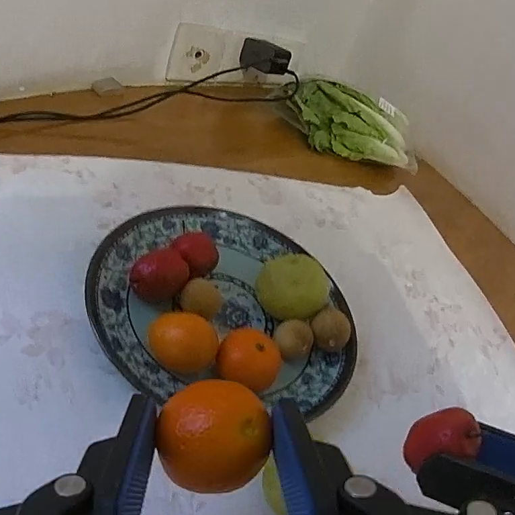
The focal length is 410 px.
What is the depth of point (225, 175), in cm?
39.1
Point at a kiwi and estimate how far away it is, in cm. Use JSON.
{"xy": [329, 326], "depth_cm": 24.8}
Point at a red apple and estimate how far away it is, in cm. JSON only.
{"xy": [448, 430], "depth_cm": 12.9}
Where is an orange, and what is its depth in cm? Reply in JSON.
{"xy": [213, 430], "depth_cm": 11.0}
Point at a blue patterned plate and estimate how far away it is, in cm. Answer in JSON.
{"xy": [120, 317], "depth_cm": 23.4}
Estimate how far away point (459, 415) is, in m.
0.133
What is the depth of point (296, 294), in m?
0.246
